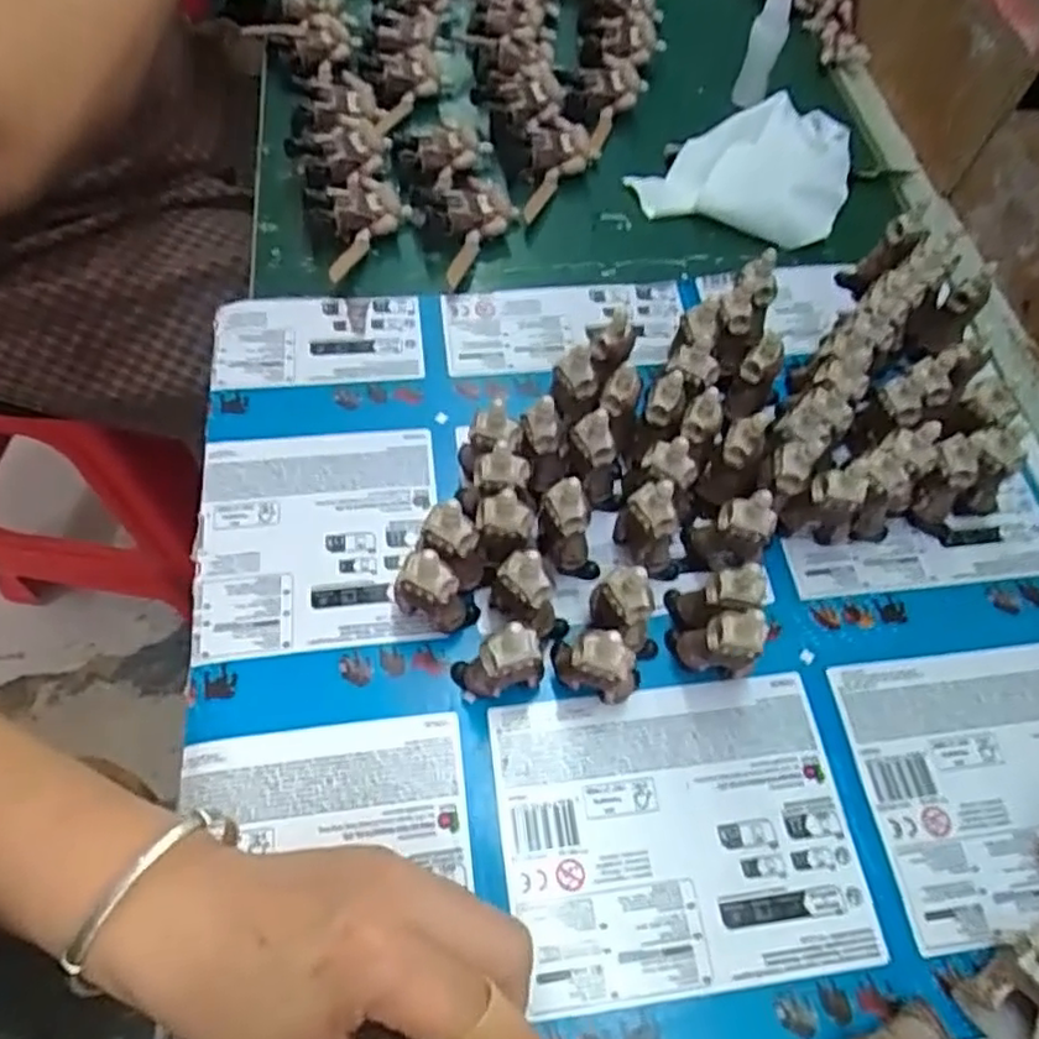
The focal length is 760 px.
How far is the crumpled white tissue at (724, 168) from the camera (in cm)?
46.9
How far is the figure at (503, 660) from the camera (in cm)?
29.6
